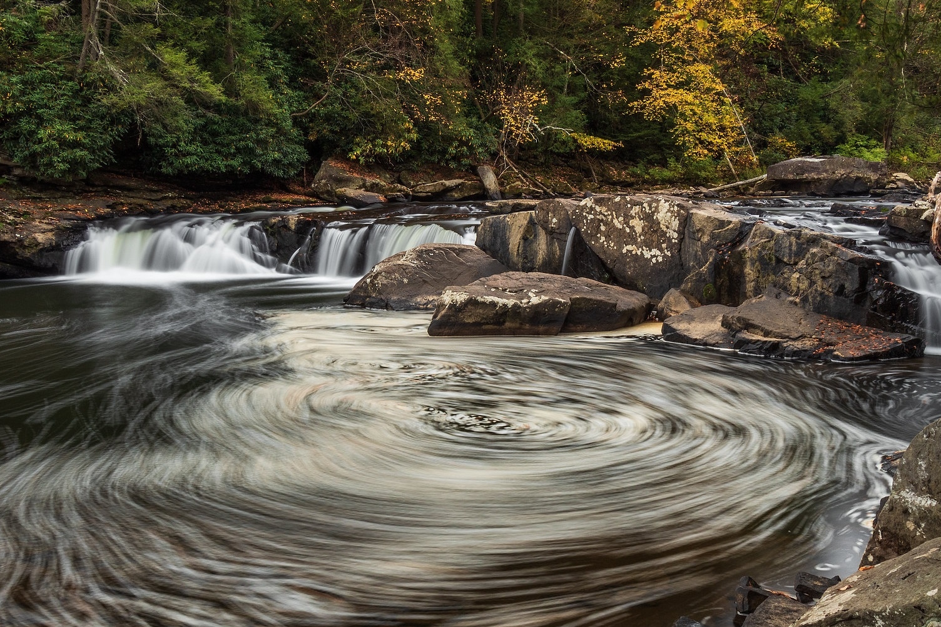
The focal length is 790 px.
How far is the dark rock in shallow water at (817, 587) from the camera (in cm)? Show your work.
Endpoints: (795, 580), (840, 580)
True span ≈ 18.1 cm
Apparent span = 840 − 795 = 45 px
Depth = focal length × true span ÷ apparent span = 790 × 18.1 ÷ 45 = 317.8 cm
